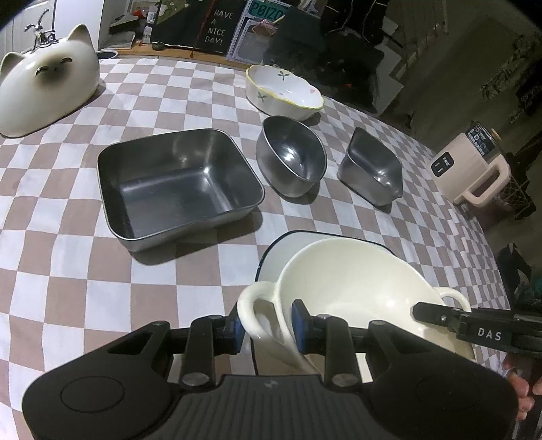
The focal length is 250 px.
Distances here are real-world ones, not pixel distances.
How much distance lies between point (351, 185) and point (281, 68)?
4.614 feet

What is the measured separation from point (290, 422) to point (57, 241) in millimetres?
233

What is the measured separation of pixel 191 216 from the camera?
23.6 cm

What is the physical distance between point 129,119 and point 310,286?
30.0 centimetres

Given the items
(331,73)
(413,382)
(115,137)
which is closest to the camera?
(413,382)

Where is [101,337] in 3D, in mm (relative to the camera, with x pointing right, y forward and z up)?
(-129, 153, -70)

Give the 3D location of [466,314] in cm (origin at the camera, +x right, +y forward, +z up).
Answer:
(17.4, 16.8, -6.1)

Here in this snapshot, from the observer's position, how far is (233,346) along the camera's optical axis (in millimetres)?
101

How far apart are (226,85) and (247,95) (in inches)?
1.93

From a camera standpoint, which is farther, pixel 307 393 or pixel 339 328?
pixel 339 328

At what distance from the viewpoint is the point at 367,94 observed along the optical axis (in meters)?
1.52

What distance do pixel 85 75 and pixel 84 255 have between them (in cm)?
24.6

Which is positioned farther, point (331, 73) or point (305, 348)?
point (331, 73)

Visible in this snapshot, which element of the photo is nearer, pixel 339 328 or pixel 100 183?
pixel 339 328

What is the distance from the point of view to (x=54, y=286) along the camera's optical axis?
15.1 cm

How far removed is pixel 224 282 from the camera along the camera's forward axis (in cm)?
21.8

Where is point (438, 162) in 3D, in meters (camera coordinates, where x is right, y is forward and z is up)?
(0.436, 0.525, 0.216)

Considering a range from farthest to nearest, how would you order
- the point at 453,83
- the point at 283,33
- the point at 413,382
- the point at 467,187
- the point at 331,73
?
the point at 453,83
the point at 331,73
the point at 283,33
the point at 467,187
the point at 413,382

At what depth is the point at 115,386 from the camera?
1.94 inches

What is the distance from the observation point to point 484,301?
0.41 metres

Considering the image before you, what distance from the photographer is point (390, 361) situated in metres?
0.06

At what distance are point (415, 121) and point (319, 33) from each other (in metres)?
1.64

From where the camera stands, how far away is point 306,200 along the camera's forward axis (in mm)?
314
